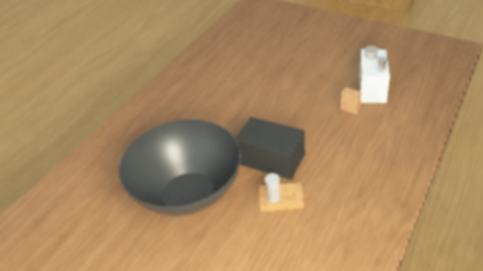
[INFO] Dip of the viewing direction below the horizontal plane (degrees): 43
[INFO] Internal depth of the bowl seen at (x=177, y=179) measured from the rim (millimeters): 93
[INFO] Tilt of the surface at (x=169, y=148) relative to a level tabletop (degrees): 55
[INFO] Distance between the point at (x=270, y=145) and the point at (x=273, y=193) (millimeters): 103
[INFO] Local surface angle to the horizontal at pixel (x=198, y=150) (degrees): 50
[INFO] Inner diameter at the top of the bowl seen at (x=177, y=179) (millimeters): 222
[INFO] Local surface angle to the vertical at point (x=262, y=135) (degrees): 90
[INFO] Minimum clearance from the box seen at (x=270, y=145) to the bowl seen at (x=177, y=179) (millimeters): 11
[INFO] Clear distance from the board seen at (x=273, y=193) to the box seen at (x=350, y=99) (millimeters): 253
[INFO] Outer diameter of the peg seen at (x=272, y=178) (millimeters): 26
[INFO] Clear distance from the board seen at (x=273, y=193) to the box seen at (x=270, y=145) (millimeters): 21
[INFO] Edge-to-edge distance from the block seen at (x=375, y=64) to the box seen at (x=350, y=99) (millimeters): 24
